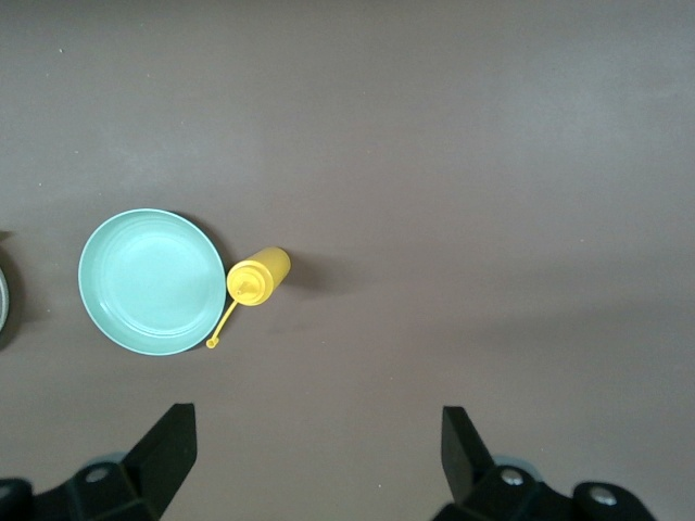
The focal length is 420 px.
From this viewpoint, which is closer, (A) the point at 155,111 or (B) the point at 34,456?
(A) the point at 155,111

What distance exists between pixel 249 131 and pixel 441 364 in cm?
40.3

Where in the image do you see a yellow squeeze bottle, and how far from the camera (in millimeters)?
(258, 275), 426 millimeters

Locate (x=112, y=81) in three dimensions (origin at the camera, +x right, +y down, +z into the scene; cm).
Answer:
(-30.5, -23.2, 53.4)

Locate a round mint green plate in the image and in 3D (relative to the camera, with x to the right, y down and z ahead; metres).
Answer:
[151, 281], at (-0.272, 0.027, 0.572)

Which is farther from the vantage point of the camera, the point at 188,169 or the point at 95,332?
the point at 95,332

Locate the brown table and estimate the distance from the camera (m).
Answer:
(455, 163), 0.537 m

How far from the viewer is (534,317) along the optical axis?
0.57 m

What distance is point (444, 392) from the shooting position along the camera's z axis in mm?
589

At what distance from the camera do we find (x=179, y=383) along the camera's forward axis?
60.1 cm

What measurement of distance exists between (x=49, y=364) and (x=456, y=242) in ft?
1.98

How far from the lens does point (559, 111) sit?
1.712 ft

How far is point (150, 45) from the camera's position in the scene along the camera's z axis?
1.720ft

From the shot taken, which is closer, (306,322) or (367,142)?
(367,142)

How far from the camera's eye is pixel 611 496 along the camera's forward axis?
0.09m

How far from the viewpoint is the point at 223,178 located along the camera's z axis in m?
0.55

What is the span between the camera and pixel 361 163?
540 mm

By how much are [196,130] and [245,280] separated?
242 millimetres

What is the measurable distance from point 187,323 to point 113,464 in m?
0.49

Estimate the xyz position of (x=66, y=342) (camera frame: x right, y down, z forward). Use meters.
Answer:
(-0.407, 0.115, 0.597)
